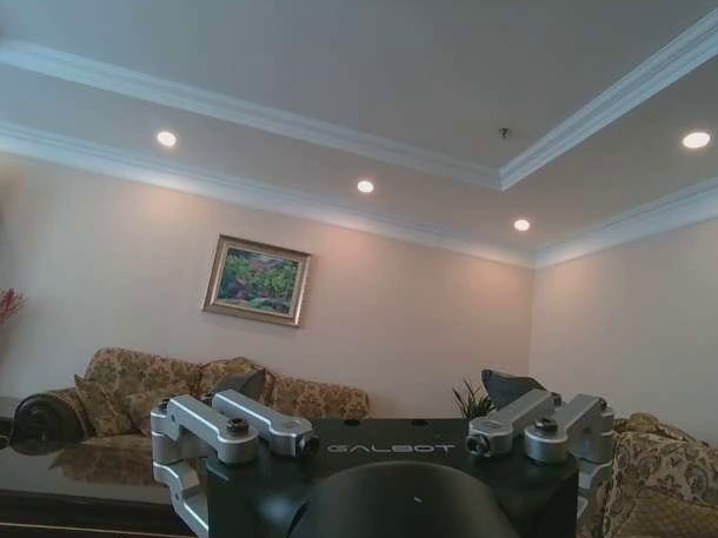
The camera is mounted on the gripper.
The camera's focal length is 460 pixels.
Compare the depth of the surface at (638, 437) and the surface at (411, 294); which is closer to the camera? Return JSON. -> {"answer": "surface at (638, 437)"}
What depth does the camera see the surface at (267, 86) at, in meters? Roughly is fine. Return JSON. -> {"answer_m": 2.7}
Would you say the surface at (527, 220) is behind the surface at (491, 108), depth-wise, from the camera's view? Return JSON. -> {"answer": true}
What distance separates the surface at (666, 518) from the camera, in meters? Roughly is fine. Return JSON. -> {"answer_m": 1.4}
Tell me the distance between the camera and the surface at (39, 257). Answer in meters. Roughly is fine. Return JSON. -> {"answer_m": 3.3}
